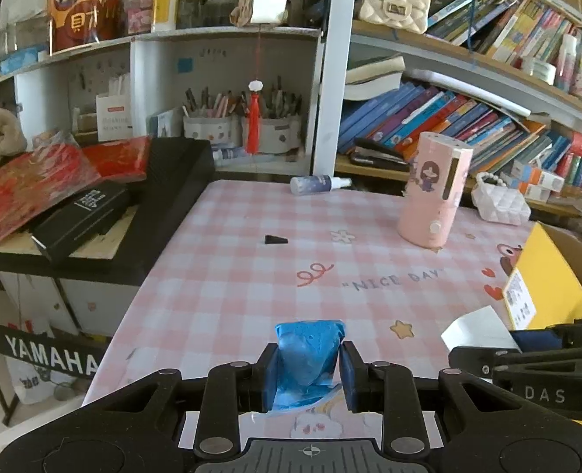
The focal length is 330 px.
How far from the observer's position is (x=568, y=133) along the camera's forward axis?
64.3 centimetres

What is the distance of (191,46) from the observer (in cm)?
77.0

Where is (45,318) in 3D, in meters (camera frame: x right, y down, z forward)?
(-0.936, 0.276, 0.950)

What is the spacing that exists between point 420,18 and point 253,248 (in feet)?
1.665

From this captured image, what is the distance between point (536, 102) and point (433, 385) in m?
0.965

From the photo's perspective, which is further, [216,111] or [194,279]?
[216,111]

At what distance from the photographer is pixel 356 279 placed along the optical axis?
39.8 centimetres

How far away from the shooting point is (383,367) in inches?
3.74

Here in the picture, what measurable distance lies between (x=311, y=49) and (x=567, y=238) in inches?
28.18

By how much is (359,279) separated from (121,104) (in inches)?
26.30

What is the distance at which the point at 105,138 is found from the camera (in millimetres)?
696

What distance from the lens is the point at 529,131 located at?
61.6 cm

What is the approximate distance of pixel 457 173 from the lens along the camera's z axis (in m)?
0.410

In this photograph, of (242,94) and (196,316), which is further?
(242,94)

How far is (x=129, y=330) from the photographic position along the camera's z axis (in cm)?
29.9

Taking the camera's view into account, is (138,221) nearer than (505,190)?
Yes

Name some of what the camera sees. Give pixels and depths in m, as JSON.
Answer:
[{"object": "pink checked table", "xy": [267, 284], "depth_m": 0.378}, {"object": "crumpled blue packet", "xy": [308, 358], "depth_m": 0.134}]

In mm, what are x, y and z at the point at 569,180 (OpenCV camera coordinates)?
(831, -201, 713)
